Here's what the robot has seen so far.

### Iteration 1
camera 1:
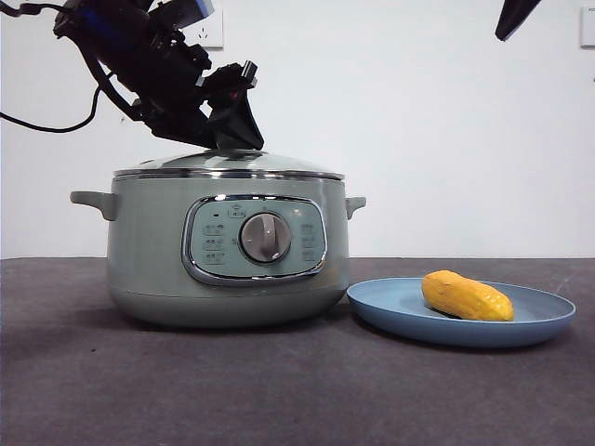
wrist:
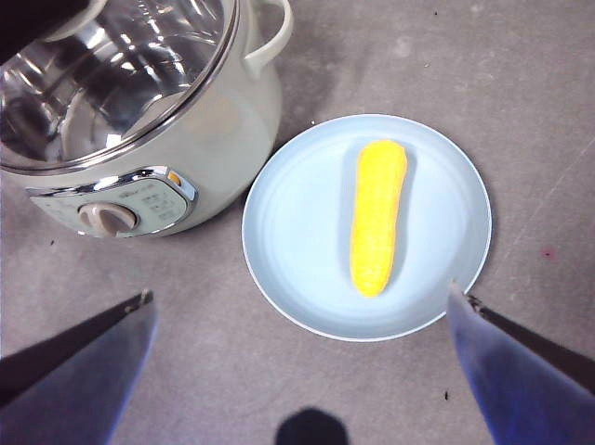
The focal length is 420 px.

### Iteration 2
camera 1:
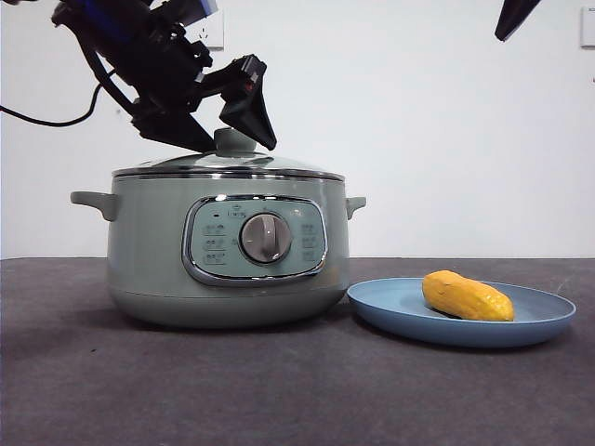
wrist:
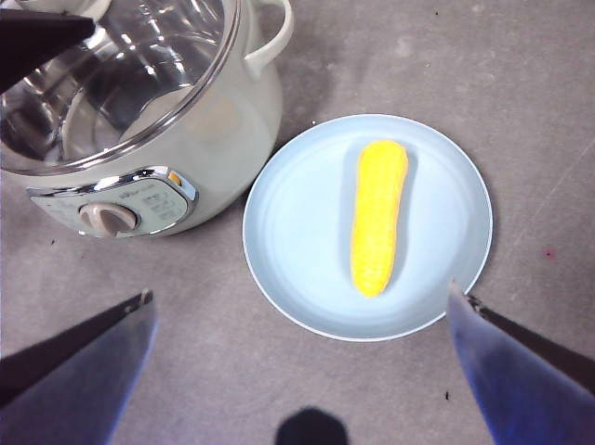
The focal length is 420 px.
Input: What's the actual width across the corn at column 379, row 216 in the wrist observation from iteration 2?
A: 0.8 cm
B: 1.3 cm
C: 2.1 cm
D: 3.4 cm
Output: D
